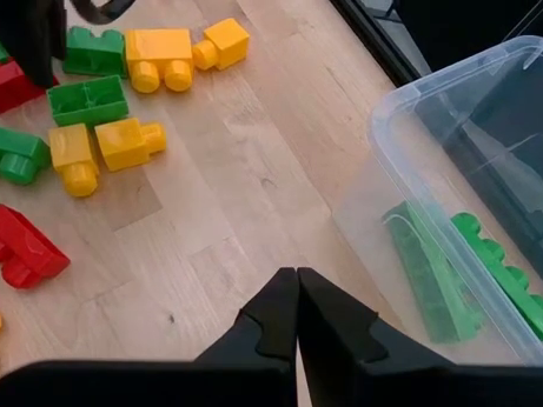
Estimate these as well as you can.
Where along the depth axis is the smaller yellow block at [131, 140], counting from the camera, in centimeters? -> about 33.3 centimeters
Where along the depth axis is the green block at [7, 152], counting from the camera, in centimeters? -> about 31.5 centimeters
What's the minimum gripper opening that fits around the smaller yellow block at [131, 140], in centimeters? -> about 5.6 centimeters
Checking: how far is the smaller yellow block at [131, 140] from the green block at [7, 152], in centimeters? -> about 10.0 centimeters
